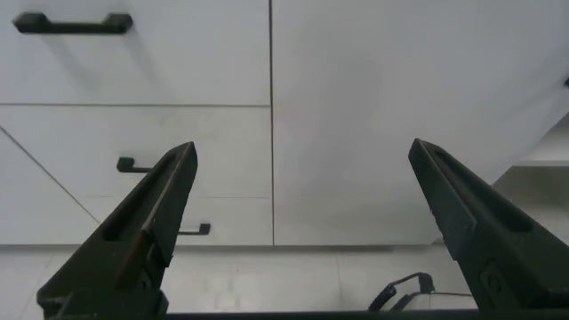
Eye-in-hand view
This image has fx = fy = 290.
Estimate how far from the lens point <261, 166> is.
46.9cm.
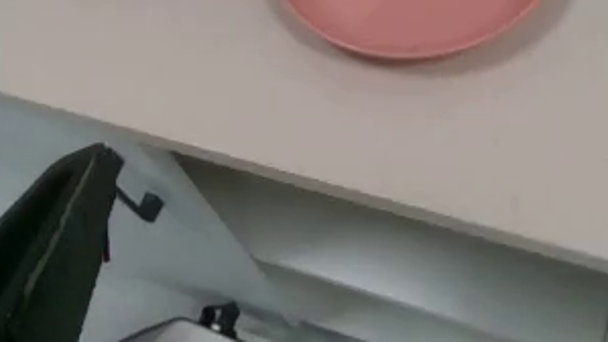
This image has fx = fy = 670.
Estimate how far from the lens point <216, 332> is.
113.2cm.
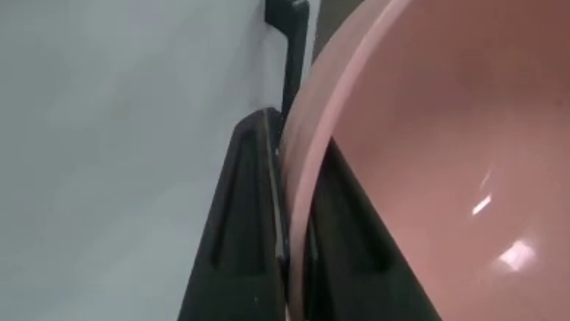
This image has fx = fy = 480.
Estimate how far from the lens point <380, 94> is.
13.8cm.
